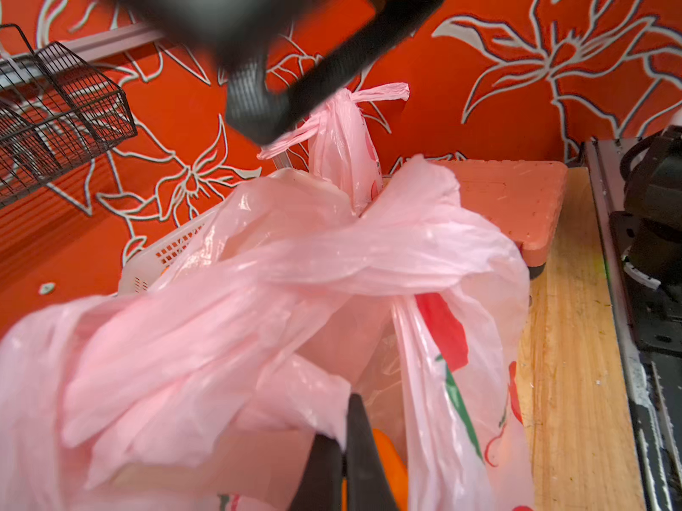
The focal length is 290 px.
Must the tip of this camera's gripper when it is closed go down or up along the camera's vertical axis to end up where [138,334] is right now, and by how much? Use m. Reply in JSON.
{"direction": "up", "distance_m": 0.028}

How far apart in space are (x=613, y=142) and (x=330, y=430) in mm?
683

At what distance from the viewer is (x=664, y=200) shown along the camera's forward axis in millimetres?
245

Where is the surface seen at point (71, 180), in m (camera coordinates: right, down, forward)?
(-0.457, -0.120, 0.487)

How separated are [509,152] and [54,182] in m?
0.836

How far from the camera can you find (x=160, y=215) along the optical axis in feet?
2.012

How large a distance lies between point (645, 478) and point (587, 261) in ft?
0.712

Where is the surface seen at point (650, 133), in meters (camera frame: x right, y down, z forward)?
(0.533, -0.196, 0.479)

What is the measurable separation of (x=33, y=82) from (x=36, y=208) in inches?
6.93

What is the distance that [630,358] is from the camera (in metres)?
0.269

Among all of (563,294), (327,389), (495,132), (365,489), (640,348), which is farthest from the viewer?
(495,132)

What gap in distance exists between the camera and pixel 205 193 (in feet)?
2.285

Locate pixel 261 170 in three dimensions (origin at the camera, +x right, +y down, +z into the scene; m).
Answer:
(-0.233, -0.236, 0.835)

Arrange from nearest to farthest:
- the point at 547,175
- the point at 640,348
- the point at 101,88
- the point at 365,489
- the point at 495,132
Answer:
1. the point at 365,489
2. the point at 640,348
3. the point at 547,175
4. the point at 101,88
5. the point at 495,132

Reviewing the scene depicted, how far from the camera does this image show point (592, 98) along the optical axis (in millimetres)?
481

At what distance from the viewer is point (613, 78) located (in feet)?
1.493

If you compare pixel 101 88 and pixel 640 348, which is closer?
pixel 640 348

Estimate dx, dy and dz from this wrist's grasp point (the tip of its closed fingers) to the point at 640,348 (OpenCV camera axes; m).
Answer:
(0.284, 0.036, 0.175)

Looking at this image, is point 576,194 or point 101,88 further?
point 101,88

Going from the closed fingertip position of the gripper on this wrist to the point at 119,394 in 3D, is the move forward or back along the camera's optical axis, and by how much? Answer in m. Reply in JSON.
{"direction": "back", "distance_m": 0.021}

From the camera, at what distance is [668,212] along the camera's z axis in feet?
0.814

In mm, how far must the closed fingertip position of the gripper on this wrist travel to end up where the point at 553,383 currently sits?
276

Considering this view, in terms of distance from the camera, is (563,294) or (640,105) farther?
(640,105)

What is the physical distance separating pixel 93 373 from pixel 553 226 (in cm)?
42.4

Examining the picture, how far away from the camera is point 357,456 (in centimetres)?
7.0

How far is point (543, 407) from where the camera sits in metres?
0.263

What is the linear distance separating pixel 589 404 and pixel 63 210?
29.39 inches
